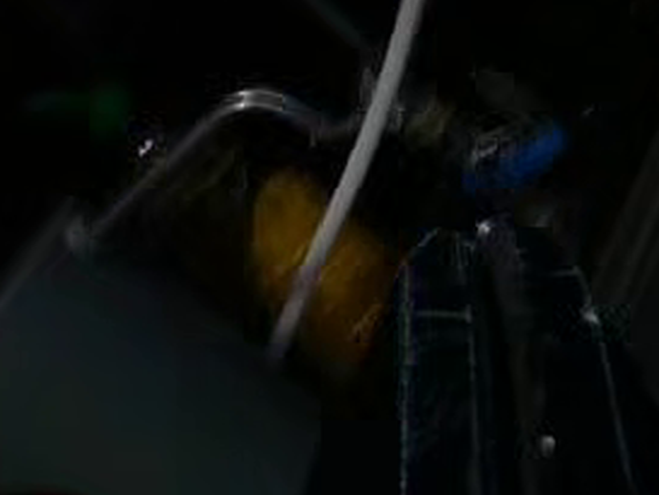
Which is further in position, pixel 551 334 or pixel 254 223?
pixel 254 223

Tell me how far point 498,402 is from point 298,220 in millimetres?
443

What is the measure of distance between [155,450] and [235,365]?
0.05 meters

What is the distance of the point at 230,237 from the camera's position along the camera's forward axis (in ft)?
1.70

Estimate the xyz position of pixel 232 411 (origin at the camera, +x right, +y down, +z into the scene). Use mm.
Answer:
(-41, 69, 433)

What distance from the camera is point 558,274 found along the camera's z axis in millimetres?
91

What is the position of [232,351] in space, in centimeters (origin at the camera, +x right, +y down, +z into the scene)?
(-4.2, 4.5, 44.2)

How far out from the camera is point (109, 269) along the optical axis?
41.2 centimetres

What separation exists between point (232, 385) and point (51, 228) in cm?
10.1

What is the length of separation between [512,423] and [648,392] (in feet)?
0.05

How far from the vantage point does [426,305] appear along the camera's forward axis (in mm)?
89

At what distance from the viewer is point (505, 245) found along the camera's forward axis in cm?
9.6

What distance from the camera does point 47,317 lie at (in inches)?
15.56

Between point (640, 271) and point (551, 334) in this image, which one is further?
point (640, 271)

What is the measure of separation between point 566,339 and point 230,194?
1.441 ft

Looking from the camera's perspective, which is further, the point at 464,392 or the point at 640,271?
the point at 640,271

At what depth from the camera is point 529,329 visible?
8.3 centimetres

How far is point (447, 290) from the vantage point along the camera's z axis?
90mm

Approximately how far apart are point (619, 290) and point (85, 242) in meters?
0.22

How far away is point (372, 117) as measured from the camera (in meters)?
0.44

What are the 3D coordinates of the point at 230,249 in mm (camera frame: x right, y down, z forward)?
(-51, 0, 517)
